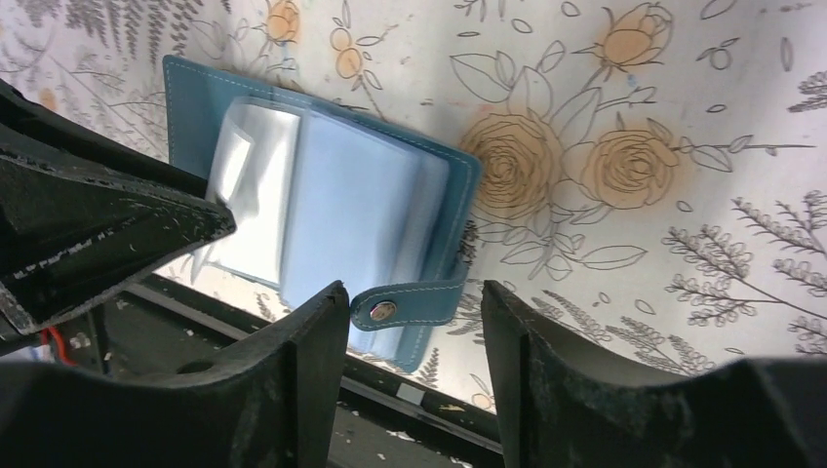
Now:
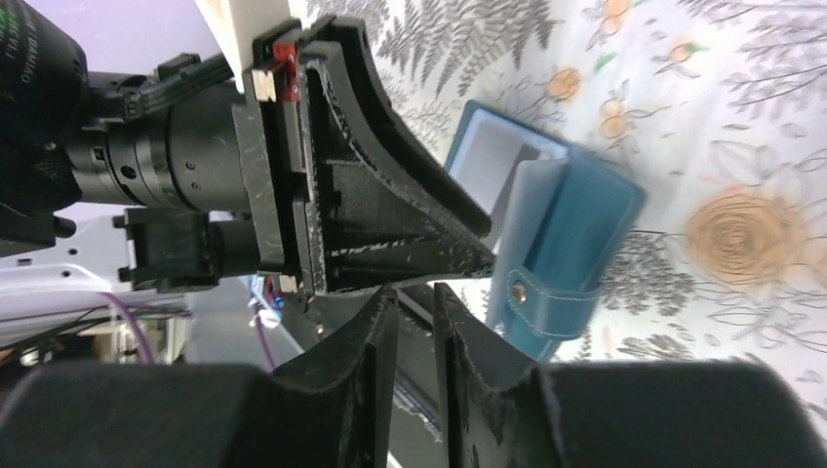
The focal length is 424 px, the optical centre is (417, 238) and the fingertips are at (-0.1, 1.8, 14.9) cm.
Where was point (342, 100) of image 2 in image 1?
out of view
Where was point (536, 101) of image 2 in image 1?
[261, 50]
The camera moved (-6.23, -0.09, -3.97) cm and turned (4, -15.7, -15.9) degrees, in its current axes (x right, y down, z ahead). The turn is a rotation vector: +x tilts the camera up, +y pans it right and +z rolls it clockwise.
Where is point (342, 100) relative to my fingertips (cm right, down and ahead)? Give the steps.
Match in image 1: out of view, so can't triangulate
Depth by eye ≈ 13.6 cm
Right of the camera = (x - centre x) · depth / focal length = (342 - 417) · 13.6 / 424 = -2.4 cm
Down from the camera = (y - centre y) · depth / focal length = (100 - 238) · 13.6 / 424 = -4.4 cm
Offset = (right, down, depth) - fingertips = (-2.4, -4.4, 13.6) - (-0.1, 1.8, 14.9) = (-2.3, -6.2, -1.3) cm
Between the fingers? no
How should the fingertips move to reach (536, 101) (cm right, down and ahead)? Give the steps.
Match in image 1: (261, 50)
Lens distortion: small
Corrected for the turn = (261, 50) rotated by (-4, 15.7, 15.9) degrees = (433, 74)
Parallax in x = 433 - 536 = -103 px
Pixels from centre = 433 - 417 = 16 px
Depth = (focal length · move right - pixels from centre · move ahead) / parallax = (424 · (-6.23) - 16 · (-3.97)) / (-103) = (-2641.52 - (-63.52)) / (-103) = -2578 / (-103) = 25.0 cm
Right of the camera = (x - centre x) · depth / focal length = (536 - 417) · 25.0 / 424 = 7.0 cm
Down from the camera = (y - centre y) · depth / focal length = (101 - 238) · 25.0 / 424 = -8.1 cm
Offset = (right, down, depth) - fingertips = (7.0, -8.1, 25.0) - (-0.1, 1.8, 14.9) = (7.1, -9.9, 10.1) cm
Between the fingers? no
